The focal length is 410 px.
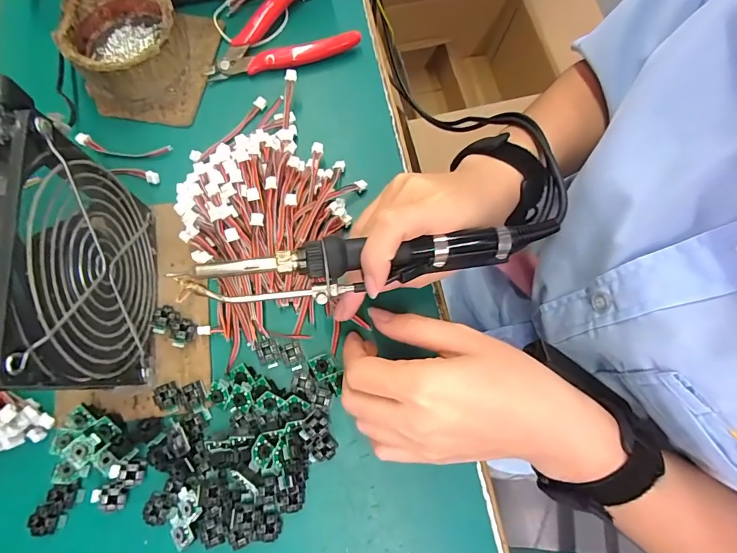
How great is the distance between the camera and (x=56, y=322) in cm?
17.6

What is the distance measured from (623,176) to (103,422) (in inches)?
13.39

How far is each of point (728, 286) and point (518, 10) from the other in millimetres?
1157

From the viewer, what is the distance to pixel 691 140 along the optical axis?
0.21m

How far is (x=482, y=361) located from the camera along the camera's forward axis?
0.22 m

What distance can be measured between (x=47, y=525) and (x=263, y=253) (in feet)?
0.66

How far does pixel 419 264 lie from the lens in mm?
232

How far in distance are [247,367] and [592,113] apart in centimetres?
31.6

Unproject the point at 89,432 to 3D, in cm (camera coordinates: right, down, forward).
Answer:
(-16.9, 9.5, 24.7)

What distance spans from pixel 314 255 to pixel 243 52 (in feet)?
0.70

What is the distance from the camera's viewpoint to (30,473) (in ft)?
0.79

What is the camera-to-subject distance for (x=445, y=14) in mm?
1074

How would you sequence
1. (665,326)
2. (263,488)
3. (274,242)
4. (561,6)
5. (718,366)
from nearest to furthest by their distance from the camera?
(718,366) → (665,326) → (263,488) → (274,242) → (561,6)

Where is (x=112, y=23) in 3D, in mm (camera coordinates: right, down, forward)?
(-211, -207, 325)

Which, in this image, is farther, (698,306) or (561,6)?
(561,6)

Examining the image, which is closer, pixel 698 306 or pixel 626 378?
pixel 698 306

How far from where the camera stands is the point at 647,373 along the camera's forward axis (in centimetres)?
22.4

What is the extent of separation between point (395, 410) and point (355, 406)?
0.03m

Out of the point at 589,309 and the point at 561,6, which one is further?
the point at 561,6

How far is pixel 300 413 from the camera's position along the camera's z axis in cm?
25.5

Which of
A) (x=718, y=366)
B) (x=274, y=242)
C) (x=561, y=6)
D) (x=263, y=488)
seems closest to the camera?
(x=718, y=366)

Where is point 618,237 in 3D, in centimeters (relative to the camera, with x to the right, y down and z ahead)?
(14.1, -2.2, 23.9)

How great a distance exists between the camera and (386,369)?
0.22 m
